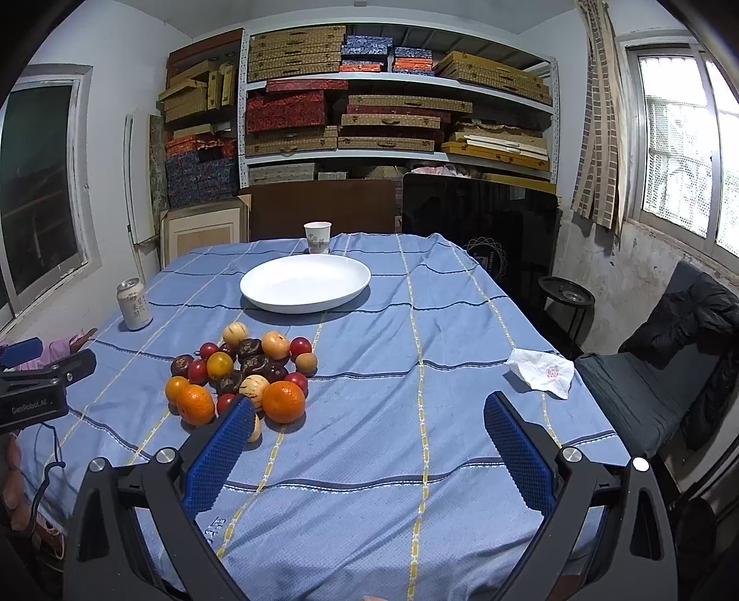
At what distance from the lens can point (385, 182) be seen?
1.435 m

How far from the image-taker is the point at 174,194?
1.427 meters

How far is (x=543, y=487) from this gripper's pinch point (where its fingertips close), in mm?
87

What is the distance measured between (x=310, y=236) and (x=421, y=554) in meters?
0.709

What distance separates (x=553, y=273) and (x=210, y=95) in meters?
2.506

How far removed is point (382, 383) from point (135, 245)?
1750 millimetres

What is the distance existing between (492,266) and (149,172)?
87.08 inches

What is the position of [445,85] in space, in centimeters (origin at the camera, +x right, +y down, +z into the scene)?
(41.5, -129.2, 117.1)

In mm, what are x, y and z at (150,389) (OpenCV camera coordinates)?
(-306, 103, 297)

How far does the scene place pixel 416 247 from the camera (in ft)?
2.666

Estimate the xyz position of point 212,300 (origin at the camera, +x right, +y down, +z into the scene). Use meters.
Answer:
(-0.326, -0.031, 0.520)

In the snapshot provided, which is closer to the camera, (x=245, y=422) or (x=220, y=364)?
(x=245, y=422)

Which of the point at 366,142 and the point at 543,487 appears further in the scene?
the point at 366,142

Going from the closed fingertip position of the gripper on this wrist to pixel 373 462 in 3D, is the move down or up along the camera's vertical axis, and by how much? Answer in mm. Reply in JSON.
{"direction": "down", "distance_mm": 101}

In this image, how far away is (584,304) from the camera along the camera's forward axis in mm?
1180

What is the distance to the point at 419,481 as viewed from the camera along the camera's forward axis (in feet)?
0.722

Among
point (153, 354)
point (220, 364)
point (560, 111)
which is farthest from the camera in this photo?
point (560, 111)

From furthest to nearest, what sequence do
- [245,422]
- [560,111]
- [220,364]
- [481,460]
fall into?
[560,111] → [220,364] → [481,460] → [245,422]

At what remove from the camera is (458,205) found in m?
1.409

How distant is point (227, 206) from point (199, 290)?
1087 millimetres

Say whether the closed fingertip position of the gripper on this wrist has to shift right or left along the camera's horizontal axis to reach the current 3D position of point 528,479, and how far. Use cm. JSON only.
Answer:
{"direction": "right", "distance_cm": 4.7}

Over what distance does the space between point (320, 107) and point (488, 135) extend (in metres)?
0.949

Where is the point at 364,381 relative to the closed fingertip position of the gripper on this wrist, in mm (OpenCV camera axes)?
(-10, 44, 215)

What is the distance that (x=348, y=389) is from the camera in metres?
0.332

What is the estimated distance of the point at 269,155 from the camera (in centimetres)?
133.9

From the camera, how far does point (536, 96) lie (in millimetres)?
1149
